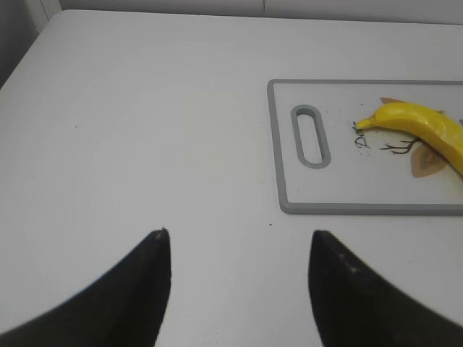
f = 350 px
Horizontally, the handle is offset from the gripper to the right.
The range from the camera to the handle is 19 in.
